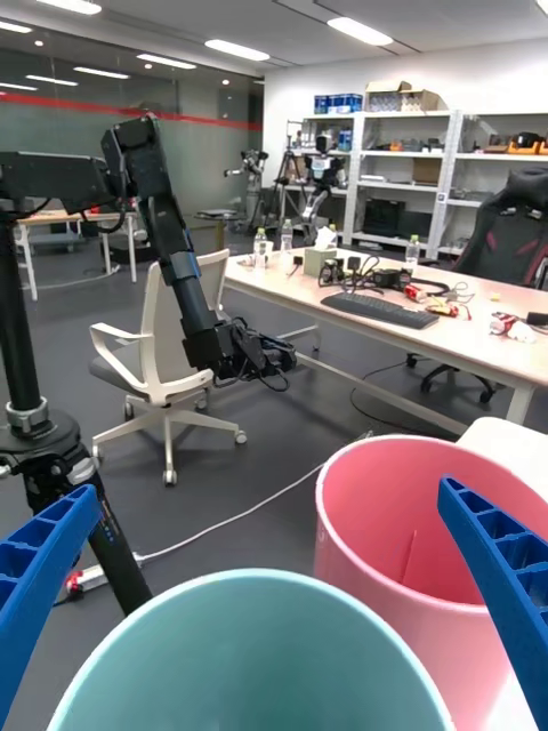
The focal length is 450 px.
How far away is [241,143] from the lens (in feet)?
25.28

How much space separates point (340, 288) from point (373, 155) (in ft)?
19.33

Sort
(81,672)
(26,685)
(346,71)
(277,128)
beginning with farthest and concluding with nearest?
1. (277,128)
2. (346,71)
3. (26,685)
4. (81,672)

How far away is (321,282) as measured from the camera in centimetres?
206.7

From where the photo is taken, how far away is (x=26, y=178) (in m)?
0.41

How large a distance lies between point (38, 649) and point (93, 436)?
105.1cm

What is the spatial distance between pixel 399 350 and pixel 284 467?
1.73 m

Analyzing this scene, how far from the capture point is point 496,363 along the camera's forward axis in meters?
1.33

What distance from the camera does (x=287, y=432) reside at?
2.30 meters

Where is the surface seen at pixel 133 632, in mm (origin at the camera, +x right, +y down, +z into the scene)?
(-68, 129, 217)

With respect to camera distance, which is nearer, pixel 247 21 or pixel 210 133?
pixel 247 21

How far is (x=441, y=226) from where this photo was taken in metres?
6.44

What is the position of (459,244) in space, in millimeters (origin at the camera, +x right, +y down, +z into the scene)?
(2775, -1821, 6586)

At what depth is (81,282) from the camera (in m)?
4.72

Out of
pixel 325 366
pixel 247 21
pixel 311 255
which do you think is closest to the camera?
pixel 311 255

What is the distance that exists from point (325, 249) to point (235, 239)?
5081mm

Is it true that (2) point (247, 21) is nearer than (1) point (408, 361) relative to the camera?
No

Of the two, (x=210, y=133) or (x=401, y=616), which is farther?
(x=210, y=133)

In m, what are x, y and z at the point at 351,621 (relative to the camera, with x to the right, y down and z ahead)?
(0.041, 0.132, 0.231)

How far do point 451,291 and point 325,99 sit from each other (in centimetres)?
618.4

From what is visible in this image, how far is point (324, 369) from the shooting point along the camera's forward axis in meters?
2.78

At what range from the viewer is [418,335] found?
59.84 inches

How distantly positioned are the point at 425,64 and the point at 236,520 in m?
6.96
